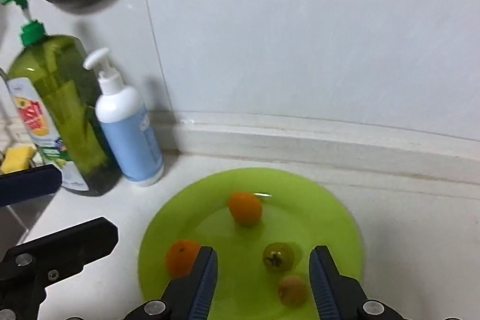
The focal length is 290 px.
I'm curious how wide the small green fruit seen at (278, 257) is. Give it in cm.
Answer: 2.9 centimeters
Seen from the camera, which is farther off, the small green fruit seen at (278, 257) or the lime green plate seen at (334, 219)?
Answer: the lime green plate
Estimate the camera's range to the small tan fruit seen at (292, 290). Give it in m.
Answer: 0.226 meters
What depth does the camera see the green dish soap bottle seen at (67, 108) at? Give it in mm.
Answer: 266 millimeters
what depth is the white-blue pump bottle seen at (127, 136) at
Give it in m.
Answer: 0.302 meters
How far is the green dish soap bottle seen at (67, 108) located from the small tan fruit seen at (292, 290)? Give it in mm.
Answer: 306 millimeters
